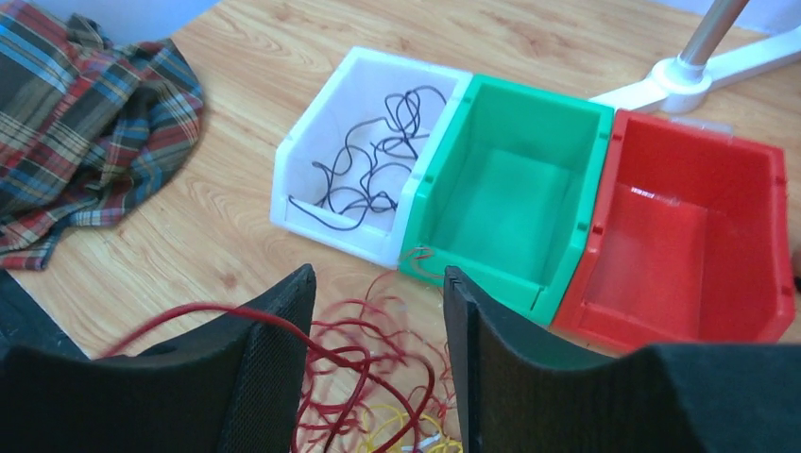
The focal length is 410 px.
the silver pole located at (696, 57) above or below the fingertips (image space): above
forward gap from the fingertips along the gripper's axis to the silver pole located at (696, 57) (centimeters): 29.3
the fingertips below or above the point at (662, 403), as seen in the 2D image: above
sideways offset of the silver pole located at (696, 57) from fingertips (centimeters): right: 29.4
